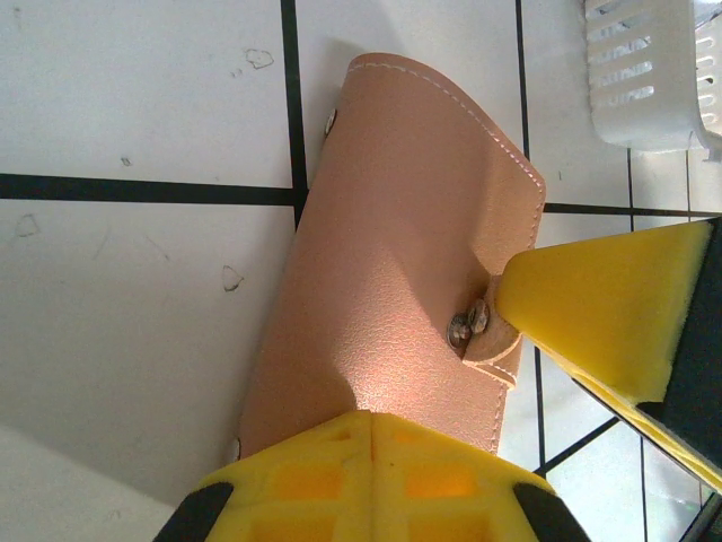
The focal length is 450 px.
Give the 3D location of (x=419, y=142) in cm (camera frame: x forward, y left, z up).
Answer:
(9.7, -1.3, 2.8)

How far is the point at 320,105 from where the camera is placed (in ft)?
0.35

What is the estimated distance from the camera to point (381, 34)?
12.0cm

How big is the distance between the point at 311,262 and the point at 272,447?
35mm

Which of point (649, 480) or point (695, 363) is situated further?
point (649, 480)

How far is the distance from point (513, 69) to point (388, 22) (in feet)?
0.20

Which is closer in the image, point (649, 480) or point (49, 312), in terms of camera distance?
point (49, 312)

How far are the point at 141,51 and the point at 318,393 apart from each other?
72mm

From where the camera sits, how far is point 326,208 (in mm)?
91

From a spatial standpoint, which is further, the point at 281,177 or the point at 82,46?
the point at 281,177

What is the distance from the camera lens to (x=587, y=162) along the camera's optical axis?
0.643ft

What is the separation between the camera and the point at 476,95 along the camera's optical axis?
0.15m

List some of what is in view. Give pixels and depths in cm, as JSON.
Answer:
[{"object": "white slotted tray", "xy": [654, 79], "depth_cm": 17.2}]

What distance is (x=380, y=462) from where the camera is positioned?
2.75 inches

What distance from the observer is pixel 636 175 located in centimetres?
23.3

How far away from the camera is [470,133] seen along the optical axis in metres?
0.11

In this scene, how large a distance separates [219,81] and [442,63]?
74 mm

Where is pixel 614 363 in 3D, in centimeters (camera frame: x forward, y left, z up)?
(7.9, -4.6, -1.6)
